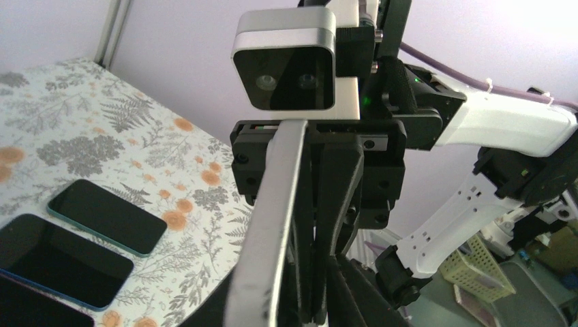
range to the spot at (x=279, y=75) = 12.6 cm
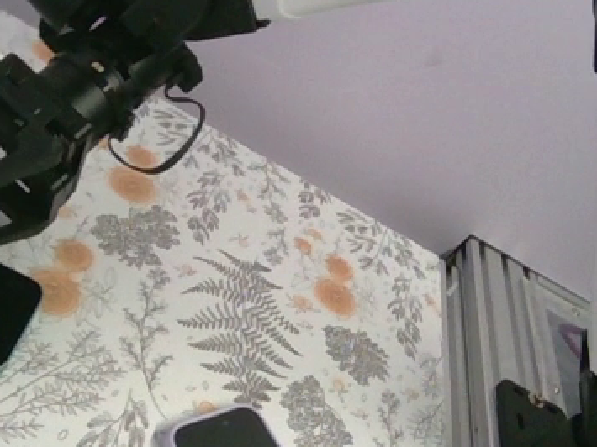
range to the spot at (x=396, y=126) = 76.9 cm
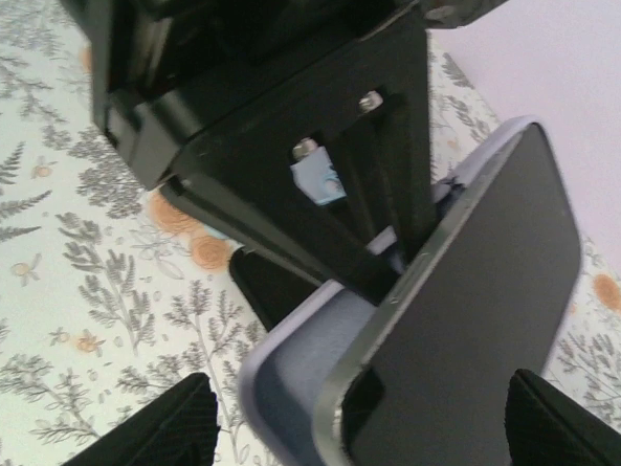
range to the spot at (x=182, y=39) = 8.2 cm
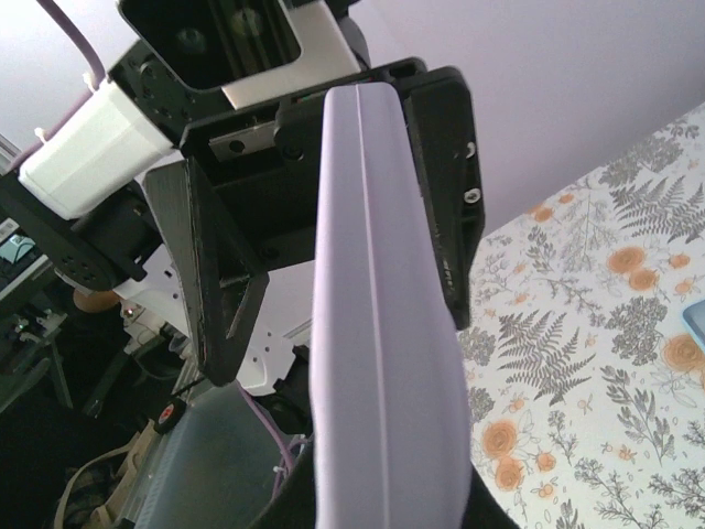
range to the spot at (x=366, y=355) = 6.3 cm
